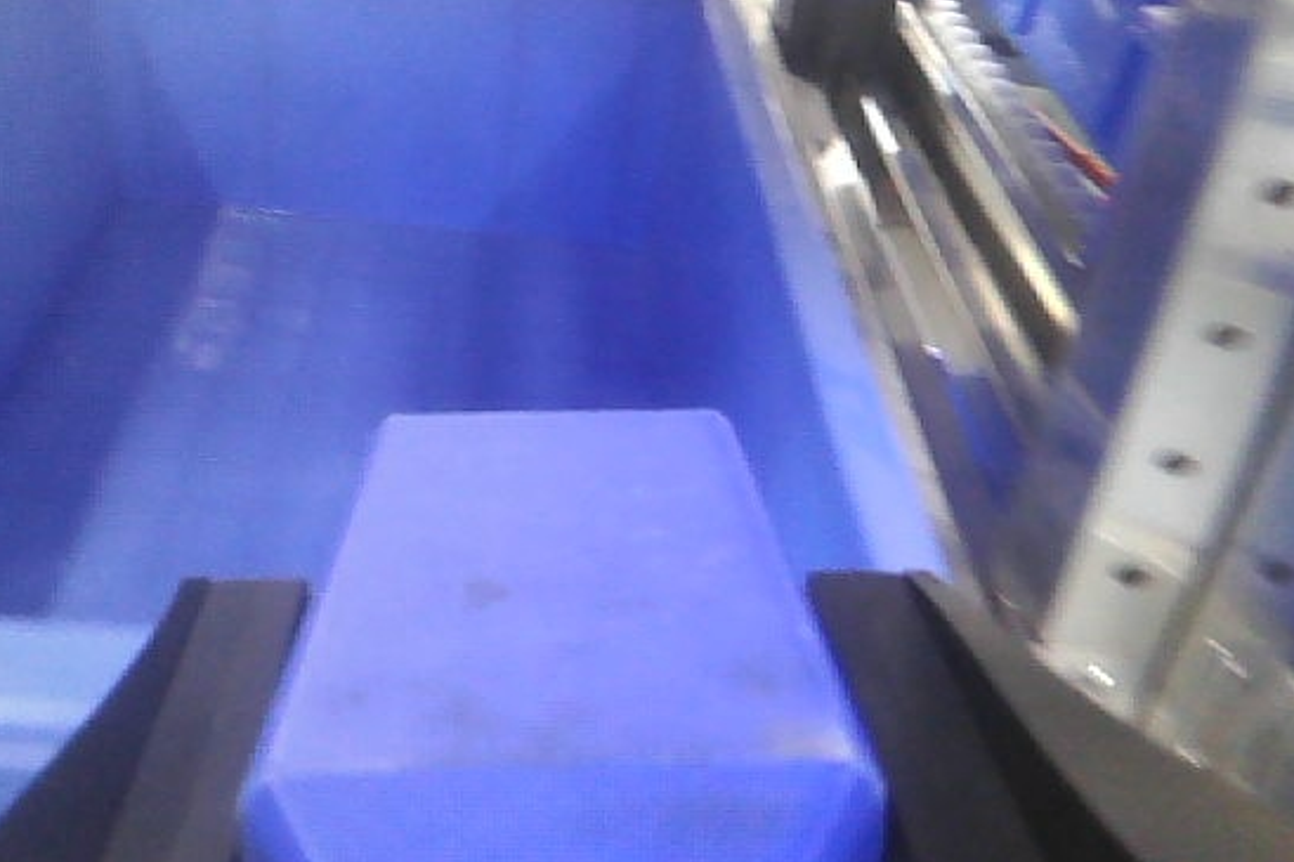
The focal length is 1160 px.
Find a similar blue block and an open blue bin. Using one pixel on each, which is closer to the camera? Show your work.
Similar blue block: at (558, 615), depth ≈ 8.8 cm
Open blue bin: at (17, 282), depth ≈ 54.8 cm
Compare the depths: 8.8 < 54.8
Closer: similar blue block
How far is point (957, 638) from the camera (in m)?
0.094
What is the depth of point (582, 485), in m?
0.106
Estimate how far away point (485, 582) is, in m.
0.092
